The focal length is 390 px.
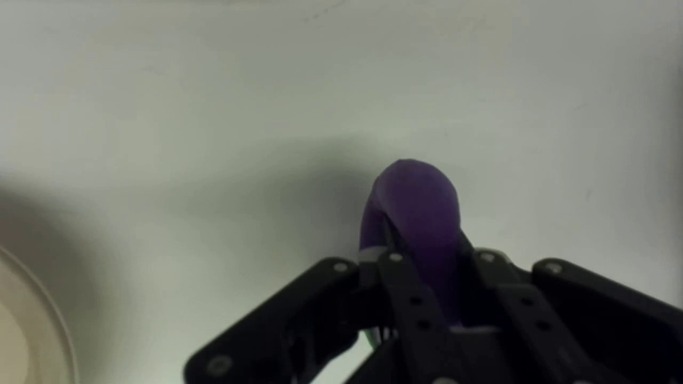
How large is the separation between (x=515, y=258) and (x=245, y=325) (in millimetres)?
196

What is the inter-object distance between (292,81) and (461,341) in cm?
15.9

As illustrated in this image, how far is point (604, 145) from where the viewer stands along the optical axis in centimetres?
25.1

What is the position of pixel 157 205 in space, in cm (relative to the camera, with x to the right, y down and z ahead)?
(-9.4, 0.6, 19.8)

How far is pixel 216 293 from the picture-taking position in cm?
20.6

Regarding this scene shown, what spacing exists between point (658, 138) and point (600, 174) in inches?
1.96

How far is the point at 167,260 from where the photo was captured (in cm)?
20.0

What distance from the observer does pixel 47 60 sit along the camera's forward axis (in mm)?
184

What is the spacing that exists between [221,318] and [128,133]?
10.6 centimetres

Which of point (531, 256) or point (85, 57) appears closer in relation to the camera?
point (85, 57)

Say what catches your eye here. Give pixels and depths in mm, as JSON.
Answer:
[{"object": "purple plushie", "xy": [419, 202], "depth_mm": 153}]

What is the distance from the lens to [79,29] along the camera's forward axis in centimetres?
18.6

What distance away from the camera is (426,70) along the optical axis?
0.222 metres

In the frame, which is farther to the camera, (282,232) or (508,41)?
(508,41)

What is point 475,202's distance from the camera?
0.769 feet

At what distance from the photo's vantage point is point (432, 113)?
0.225 meters

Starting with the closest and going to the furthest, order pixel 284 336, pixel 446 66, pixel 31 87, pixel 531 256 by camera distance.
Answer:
pixel 284 336
pixel 31 87
pixel 446 66
pixel 531 256

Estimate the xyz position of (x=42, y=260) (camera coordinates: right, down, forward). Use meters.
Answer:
(-0.145, 0.032, 0.189)
